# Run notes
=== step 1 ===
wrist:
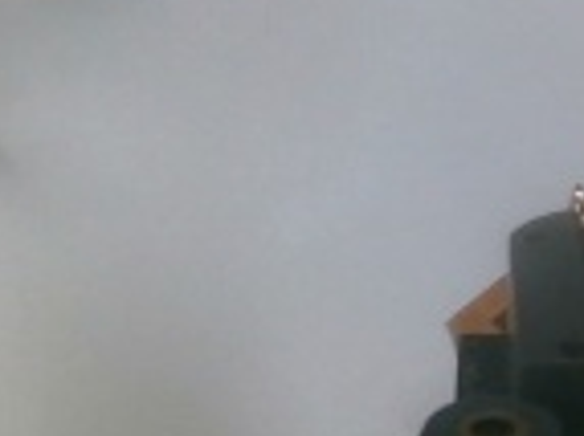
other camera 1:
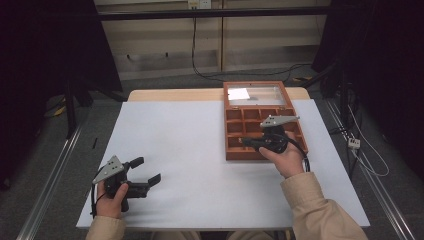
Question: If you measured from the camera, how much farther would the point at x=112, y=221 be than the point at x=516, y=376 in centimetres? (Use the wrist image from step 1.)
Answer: 22.1cm

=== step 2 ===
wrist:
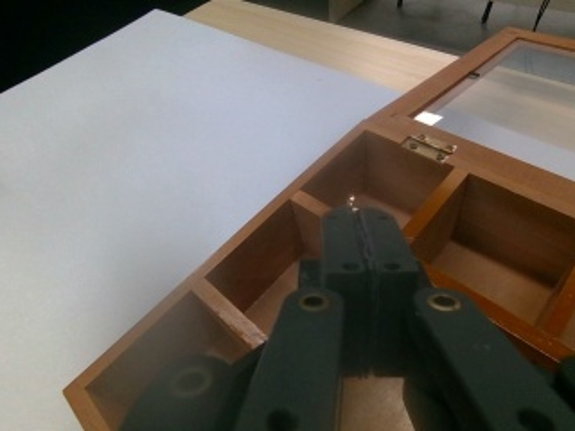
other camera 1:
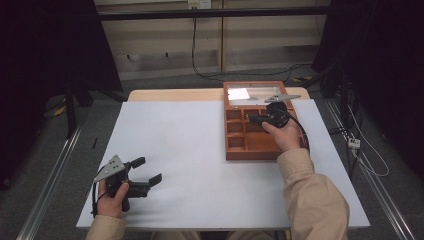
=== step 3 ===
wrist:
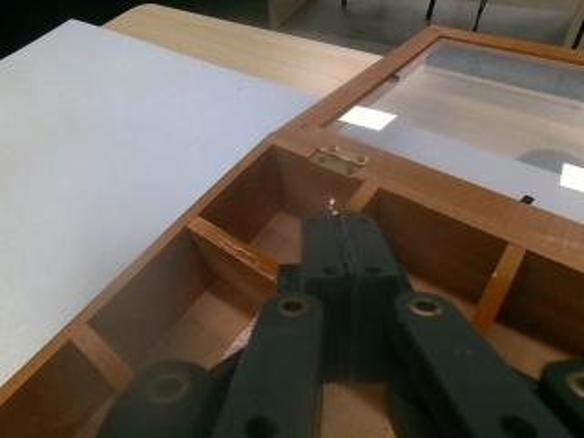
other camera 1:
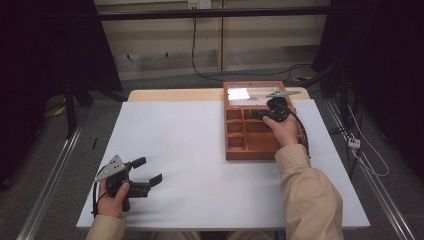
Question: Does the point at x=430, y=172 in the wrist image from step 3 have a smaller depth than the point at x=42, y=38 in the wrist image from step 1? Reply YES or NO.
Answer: YES

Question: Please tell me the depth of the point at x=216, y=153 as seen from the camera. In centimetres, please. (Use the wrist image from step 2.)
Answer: 31.2cm

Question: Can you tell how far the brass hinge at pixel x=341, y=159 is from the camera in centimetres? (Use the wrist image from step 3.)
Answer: 19.3cm

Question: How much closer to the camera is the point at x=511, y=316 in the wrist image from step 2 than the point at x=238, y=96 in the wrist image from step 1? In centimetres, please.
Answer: 18.4cm

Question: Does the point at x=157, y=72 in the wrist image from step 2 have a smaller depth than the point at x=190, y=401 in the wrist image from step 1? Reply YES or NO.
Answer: NO

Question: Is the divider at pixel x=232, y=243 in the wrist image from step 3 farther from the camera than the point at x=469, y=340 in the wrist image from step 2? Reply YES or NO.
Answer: YES

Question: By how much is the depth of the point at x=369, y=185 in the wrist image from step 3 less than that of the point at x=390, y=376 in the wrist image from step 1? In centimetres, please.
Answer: 5.0cm

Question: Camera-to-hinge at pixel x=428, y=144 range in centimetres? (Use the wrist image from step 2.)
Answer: 20.1cm

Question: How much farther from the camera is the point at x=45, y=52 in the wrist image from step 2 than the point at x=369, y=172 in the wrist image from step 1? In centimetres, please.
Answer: 44.9cm

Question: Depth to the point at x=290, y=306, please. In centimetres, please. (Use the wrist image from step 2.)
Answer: 7.2cm

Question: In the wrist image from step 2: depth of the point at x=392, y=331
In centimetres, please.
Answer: 8.0cm

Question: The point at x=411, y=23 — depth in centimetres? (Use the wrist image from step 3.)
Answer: 158.6cm

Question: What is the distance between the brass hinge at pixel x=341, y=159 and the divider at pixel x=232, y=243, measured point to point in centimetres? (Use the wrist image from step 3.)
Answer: 6.8cm

